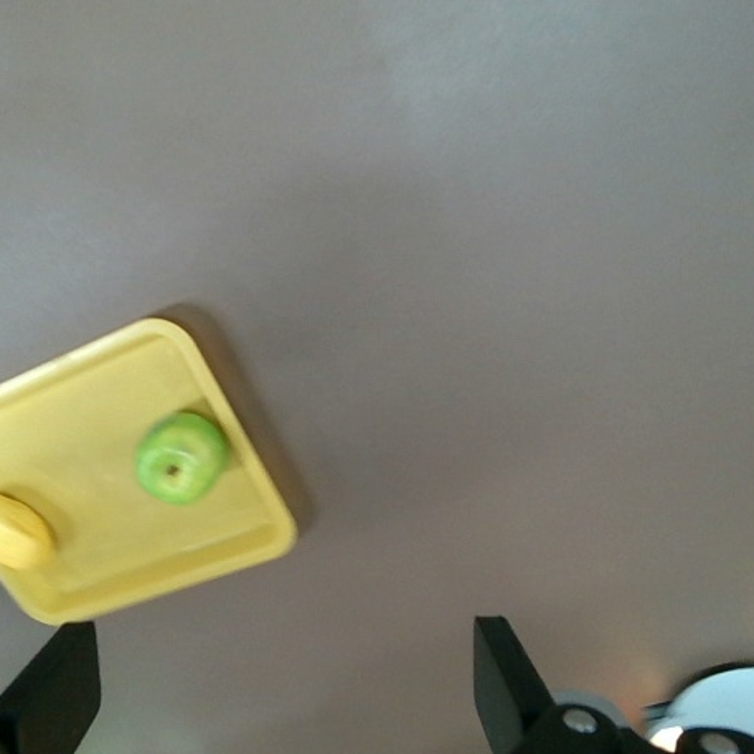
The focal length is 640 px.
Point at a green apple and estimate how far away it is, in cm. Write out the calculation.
Position in the image: (183, 454)
Edges: (157, 497), (204, 419)
Apparent size = √((204 - 157)² + (497 - 419)²) = 91 px
True size ≈ 8.1 cm
Distance = focal length · true size / apparent size = 640 · 8.1 / 91 = 57.0 cm
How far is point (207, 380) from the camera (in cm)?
56.5
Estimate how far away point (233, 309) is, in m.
0.57
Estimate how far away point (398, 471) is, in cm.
61.7
